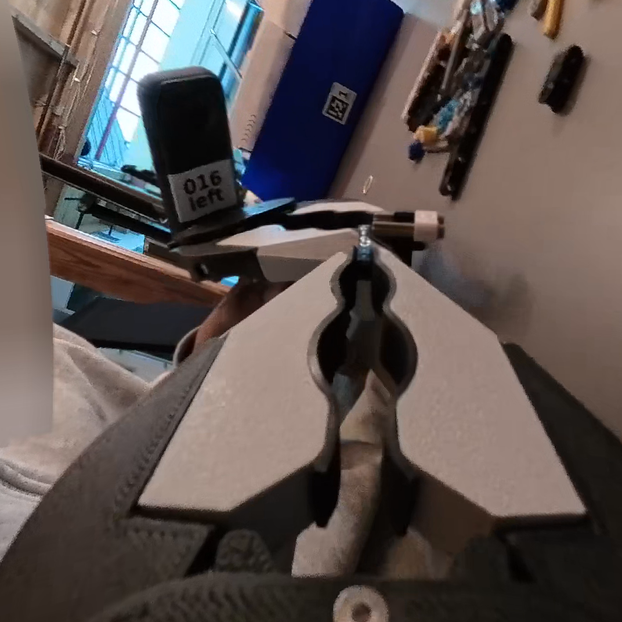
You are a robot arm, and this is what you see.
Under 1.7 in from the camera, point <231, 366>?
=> No.
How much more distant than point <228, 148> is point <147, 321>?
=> Around 42.6 in, I think.
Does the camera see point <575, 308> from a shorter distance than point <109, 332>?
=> Yes.
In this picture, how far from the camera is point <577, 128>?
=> Around 5.9 in.
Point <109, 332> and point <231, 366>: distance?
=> 49.5 in
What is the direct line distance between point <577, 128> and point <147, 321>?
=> I'd say 52.4 in.
